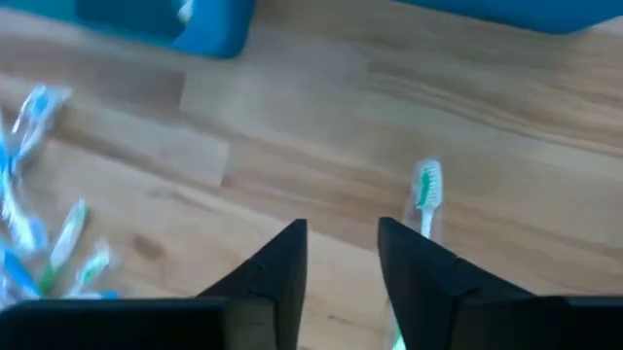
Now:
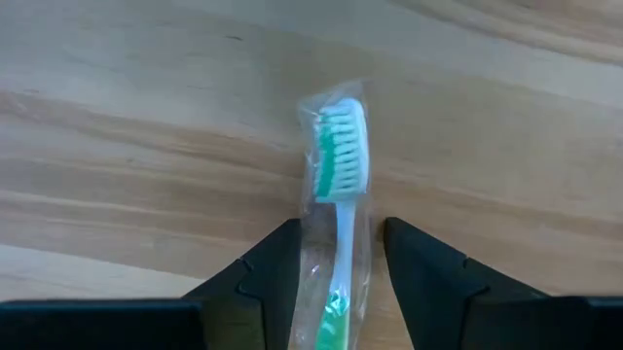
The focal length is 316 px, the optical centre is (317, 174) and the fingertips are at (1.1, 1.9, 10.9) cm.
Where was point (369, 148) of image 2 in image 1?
[442, 184]
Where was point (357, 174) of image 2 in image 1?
[436, 196]
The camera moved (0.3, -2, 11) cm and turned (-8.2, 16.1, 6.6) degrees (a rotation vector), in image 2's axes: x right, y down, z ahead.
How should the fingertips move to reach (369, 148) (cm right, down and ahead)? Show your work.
Match in image 1: (442, 184)
Lens distortion: small
Without the rotation = (442, 184) rotated by (8.2, -16.1, -6.6) degrees = (346, 131)
Disparity in x = 346 - 369 = -23 px
Pixels from centre = 346 - 317 = 29 px
Depth = (focal length · move right - pixels from centre · move ahead) / disparity = (316 · 0.3 - 29 · 11) / (-23) = (94.8 - 319) / (-23) = -224.2 / (-23) = 9.7 cm
Right of the camera = (x - centre x) · depth / focal length = (369 - 317) · 9.7 / 316 = 1.6 cm
Down from the camera = (y - centre y) · depth / focal length = (148 - 174) · 9.7 / 316 = -0.8 cm
Offset = (right, down, depth) - fingertips = (1.6, -0.8, 9.7) - (1.1, 1.9, 10.9) = (0.5, -2.7, -1.2) cm
Between the fingers? no
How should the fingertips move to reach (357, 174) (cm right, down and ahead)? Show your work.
Match in image 1: (436, 196)
Lens distortion: small
Without the rotation = (436, 196) rotated by (8.2, -16.1, -6.6) degrees = (341, 142)
Disparity in y = 142 - 174 = -32 px
Pixels from centre = 142 - 174 = -32 px
Depth = (focal length · move down - pixels from centre · move ahead) / disparity = (316 · (-2) - (-32) · 11) / (-32) = (-632 - (-352)) / (-32) = -280 / (-32) = 8.8 cm
Right of the camera = (x - centre x) · depth / focal length = (357 - 317) · 8.8 / 316 = 1.1 cm
Down from the camera = (y - centre y) · depth / focal length = (174 - 174) · 8.8 / 316 = 0.0 cm
Offset = (right, down, depth) - fingertips = (1.1, 0.0, 8.8) - (1.1, 1.9, 10.9) = (0.0, -1.9, -2.1) cm
Between the fingers? no
